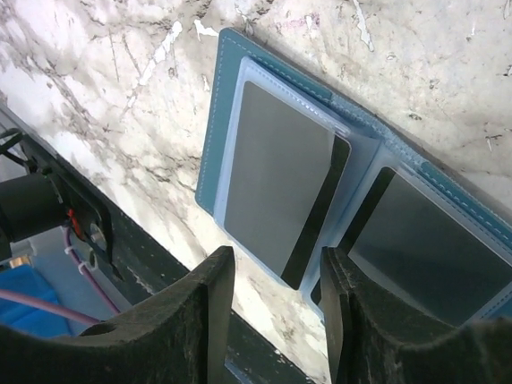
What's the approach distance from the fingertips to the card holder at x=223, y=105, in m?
0.067 meters from the fingertips.
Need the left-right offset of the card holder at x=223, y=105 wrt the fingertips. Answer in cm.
Should be 2.6 centimeters to the left.
